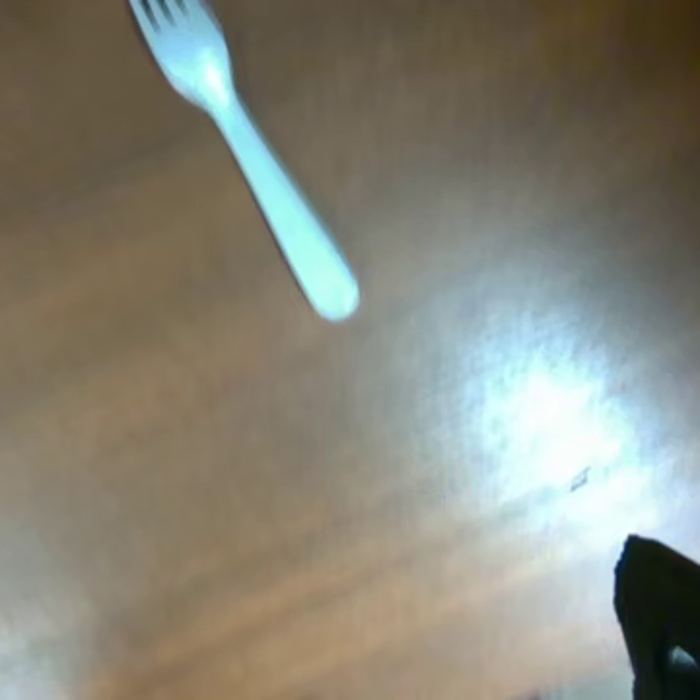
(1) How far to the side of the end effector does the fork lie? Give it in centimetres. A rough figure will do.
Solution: left: 4
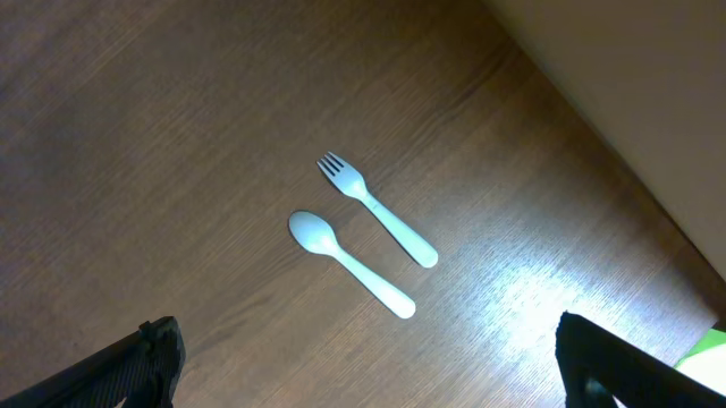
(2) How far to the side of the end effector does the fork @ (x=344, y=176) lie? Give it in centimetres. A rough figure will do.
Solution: left: 2
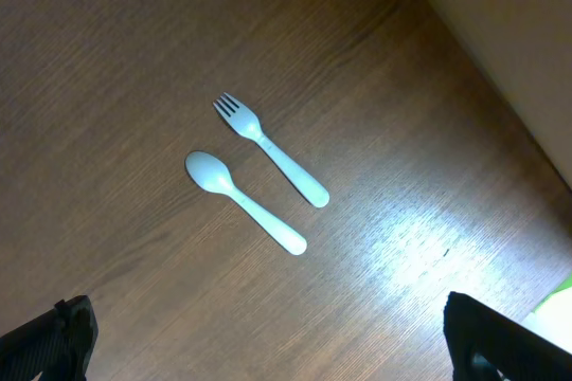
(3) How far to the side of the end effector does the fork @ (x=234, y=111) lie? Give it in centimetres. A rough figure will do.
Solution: left: 3
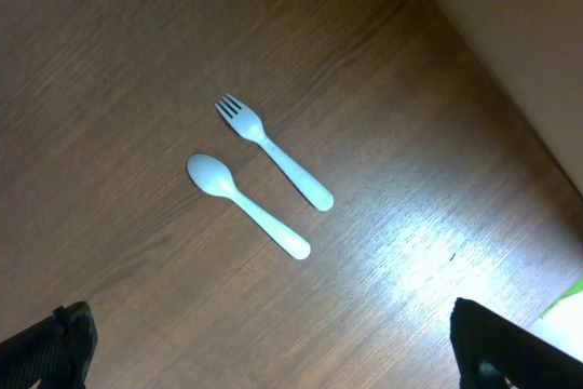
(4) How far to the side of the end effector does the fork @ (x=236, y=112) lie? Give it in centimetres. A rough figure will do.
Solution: left: 3
